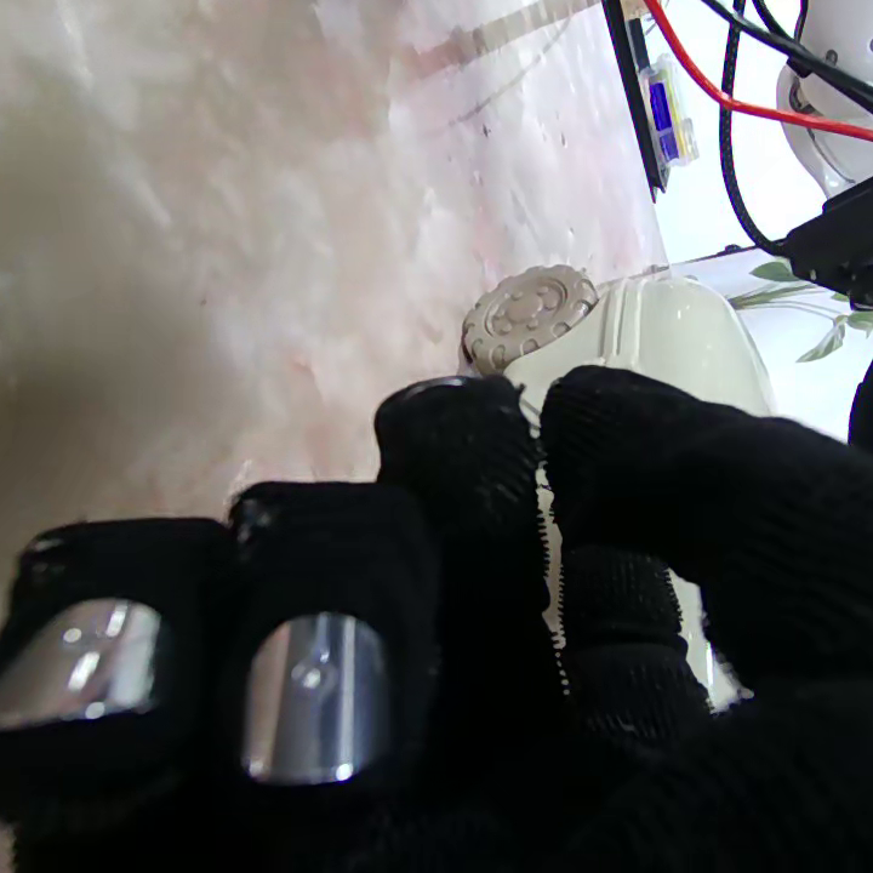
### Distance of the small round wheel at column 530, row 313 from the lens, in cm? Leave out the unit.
26.4

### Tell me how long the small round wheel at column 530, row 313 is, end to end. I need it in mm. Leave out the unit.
61

